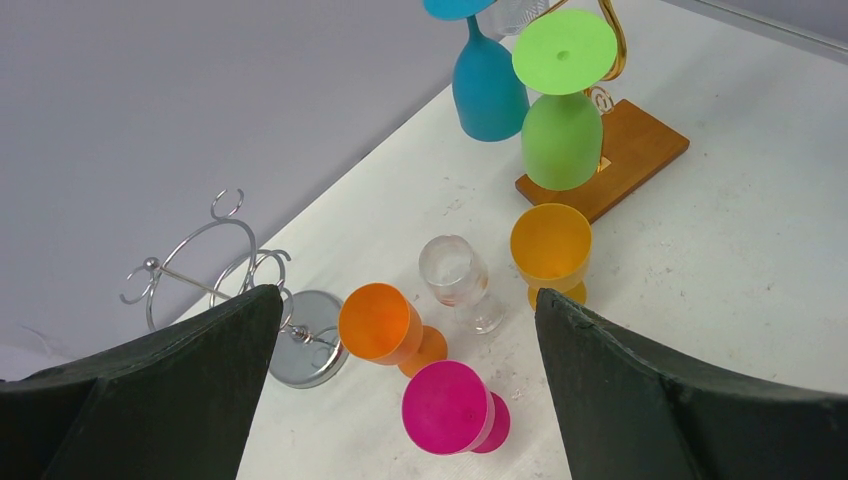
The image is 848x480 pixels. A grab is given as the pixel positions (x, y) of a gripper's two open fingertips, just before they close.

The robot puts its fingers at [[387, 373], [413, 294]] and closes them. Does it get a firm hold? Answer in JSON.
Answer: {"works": true}

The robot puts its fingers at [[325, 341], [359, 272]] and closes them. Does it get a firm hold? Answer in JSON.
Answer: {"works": false, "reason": "misses"}

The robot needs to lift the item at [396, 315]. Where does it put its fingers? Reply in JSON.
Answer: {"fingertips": [[380, 371], [412, 299]]}

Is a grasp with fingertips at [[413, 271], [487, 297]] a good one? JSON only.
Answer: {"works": true}

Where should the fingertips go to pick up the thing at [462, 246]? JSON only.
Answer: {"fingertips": [[420, 294], [486, 251]]}

